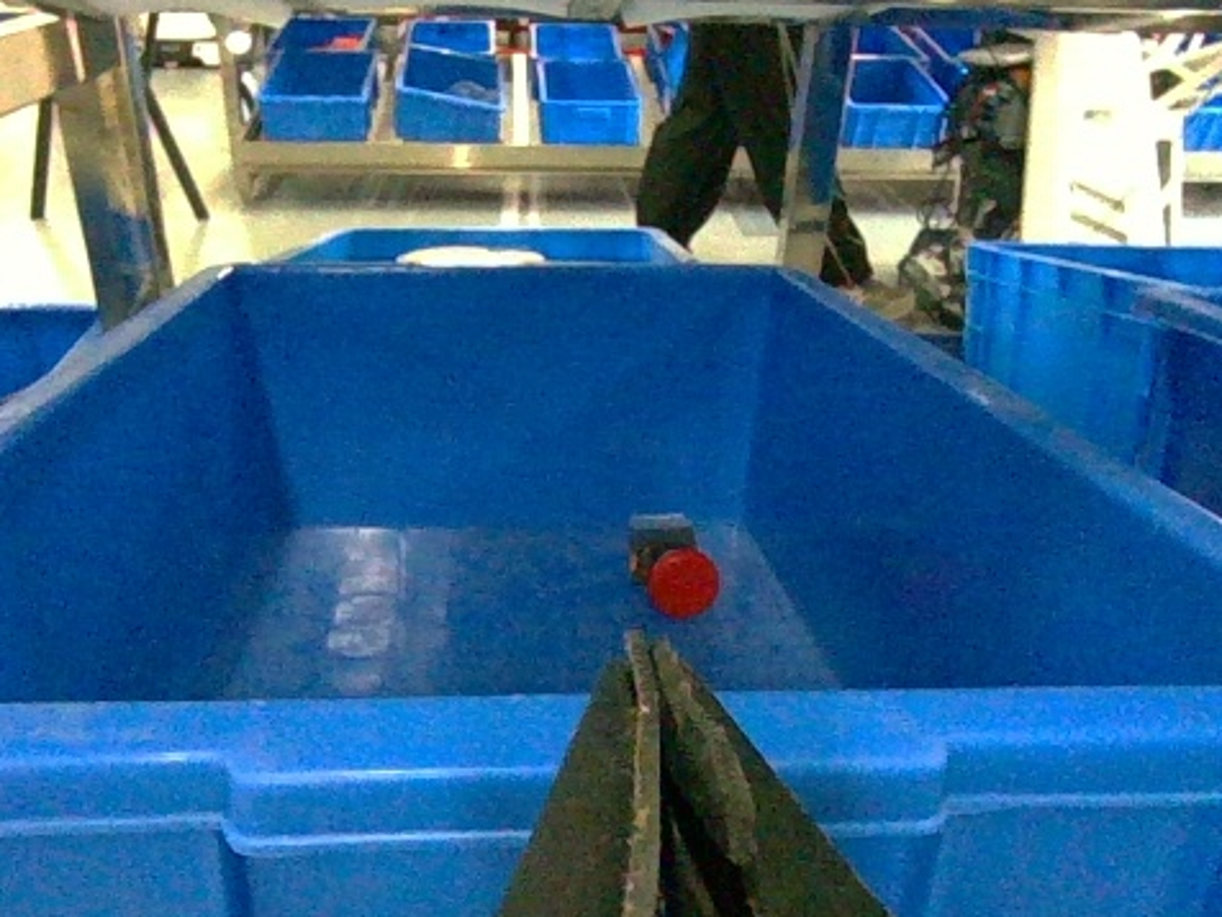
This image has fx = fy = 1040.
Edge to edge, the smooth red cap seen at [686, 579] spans 3.8 centimeters.
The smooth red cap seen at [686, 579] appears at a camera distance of 54.6 centimeters.
